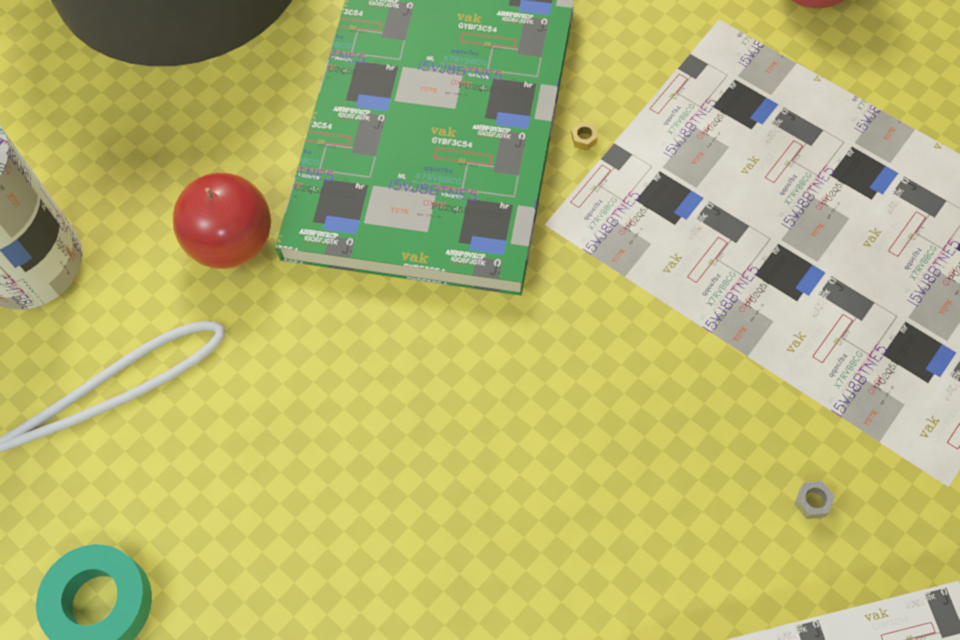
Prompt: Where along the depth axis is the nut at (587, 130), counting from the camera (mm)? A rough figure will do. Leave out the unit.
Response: 809

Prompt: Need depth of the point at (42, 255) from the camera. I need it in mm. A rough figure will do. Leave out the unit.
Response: 730

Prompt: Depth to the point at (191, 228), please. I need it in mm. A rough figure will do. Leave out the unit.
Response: 734

